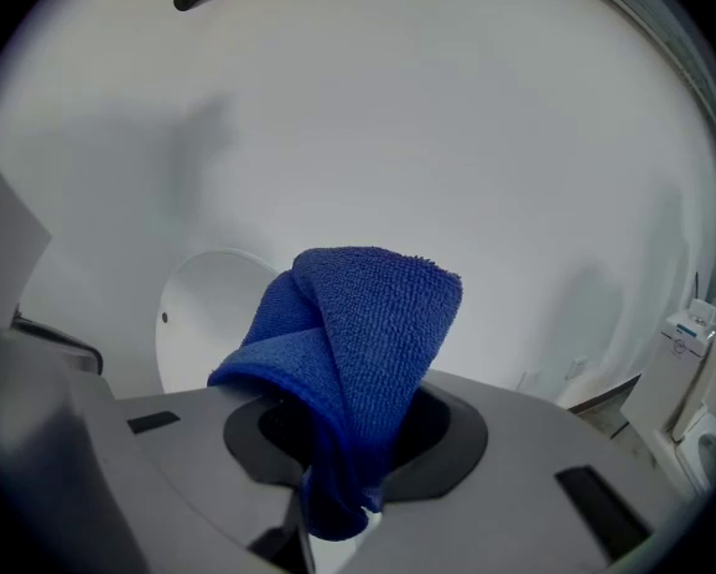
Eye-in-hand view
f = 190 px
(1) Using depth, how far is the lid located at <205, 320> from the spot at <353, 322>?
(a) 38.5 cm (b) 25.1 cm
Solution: b
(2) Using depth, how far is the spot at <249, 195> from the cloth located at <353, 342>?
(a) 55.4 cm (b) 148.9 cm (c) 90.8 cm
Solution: a
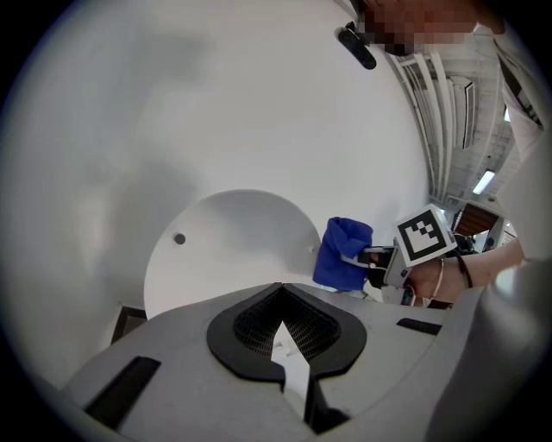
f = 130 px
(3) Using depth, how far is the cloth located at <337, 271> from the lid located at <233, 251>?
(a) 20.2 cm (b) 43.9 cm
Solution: a
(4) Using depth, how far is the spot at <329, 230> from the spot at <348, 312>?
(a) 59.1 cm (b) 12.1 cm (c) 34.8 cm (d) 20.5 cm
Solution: d
